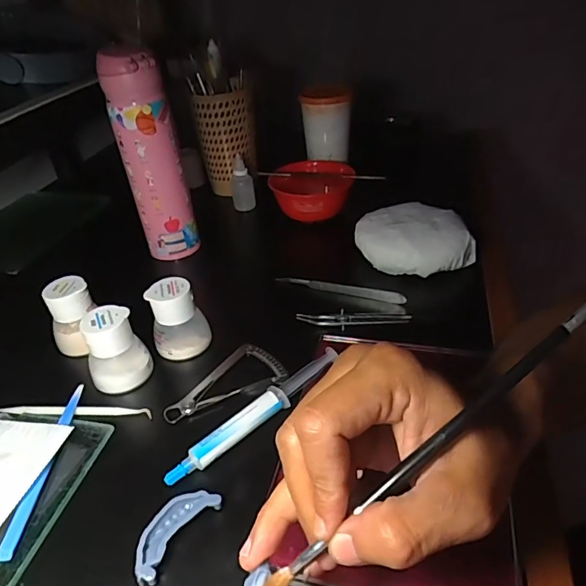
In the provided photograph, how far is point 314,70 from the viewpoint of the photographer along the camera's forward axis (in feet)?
3.598

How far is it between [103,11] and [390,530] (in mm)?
744

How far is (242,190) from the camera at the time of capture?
2.105 ft

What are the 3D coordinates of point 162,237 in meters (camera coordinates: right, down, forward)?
(-0.152, -0.065, 0.548)

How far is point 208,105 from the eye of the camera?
618 millimetres

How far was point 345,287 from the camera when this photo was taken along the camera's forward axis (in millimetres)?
476

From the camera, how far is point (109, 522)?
1.001 feet

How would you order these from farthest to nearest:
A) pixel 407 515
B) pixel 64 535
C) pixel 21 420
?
pixel 21 420, pixel 64 535, pixel 407 515

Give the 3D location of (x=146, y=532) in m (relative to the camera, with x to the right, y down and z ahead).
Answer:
(-0.089, 0.146, 0.287)

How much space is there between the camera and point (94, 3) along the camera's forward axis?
2.138 ft

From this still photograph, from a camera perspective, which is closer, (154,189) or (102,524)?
(102,524)

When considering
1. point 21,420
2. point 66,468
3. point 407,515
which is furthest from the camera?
point 21,420

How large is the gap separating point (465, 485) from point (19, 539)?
0.275 metres

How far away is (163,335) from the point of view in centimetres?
41.5

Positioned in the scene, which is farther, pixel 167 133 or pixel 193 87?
pixel 193 87

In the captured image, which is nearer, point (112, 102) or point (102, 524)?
point (102, 524)

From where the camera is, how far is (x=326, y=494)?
0.185m

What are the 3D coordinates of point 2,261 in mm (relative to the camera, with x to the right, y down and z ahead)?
(-359, -40, 581)

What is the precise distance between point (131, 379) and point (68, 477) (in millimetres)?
89

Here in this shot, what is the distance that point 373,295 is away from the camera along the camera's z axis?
1.537 ft

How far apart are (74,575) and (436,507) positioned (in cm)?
22.9

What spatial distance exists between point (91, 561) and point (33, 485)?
72 mm

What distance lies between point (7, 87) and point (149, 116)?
7.94 inches
